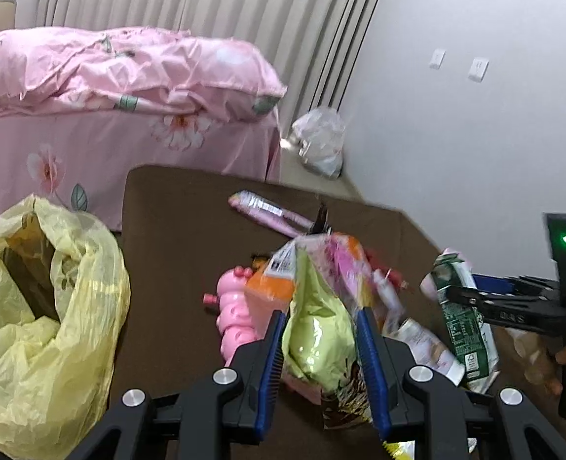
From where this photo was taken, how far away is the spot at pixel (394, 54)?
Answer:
1.49m
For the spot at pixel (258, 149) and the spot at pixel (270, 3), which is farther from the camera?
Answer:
The spot at pixel (270, 3)
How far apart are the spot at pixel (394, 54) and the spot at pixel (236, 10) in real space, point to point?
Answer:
1.16m
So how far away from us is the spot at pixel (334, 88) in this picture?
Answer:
2.14m
